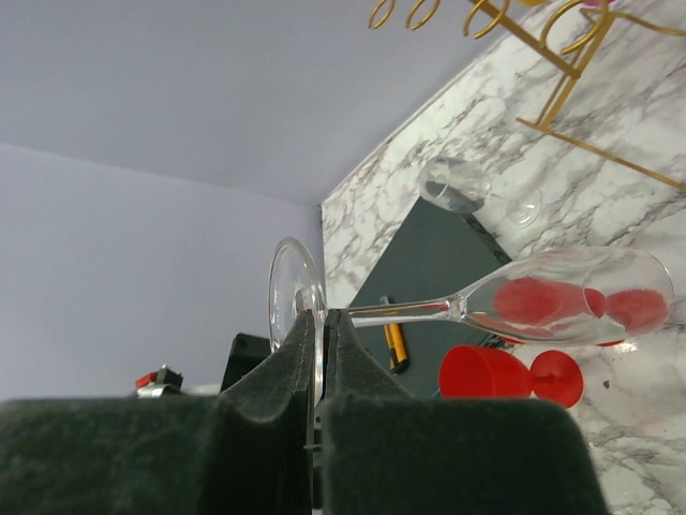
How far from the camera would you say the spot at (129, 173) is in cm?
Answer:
about 99.7 cm
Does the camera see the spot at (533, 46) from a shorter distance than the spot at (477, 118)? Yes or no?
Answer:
yes
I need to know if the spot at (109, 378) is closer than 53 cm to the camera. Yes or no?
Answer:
no
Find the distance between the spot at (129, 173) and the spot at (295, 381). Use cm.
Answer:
about 107.2 cm
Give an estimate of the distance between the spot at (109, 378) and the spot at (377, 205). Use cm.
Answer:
about 66.6 cm
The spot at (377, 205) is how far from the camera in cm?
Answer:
about 95.9 cm
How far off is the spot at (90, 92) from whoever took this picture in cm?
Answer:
about 77.8 cm
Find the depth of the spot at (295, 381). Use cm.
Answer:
about 8.2 cm
